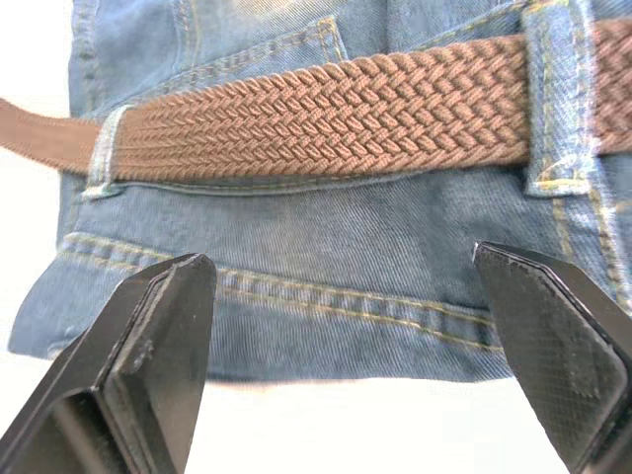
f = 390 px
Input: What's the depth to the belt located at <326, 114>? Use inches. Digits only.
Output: 4.2
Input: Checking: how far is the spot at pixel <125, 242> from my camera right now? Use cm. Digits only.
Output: 14.0
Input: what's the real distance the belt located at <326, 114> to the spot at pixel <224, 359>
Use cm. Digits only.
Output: 7.9
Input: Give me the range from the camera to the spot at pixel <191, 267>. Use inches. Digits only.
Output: 3.2
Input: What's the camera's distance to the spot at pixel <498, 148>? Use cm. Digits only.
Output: 9.2
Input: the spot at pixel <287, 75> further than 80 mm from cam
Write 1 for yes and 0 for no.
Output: 1
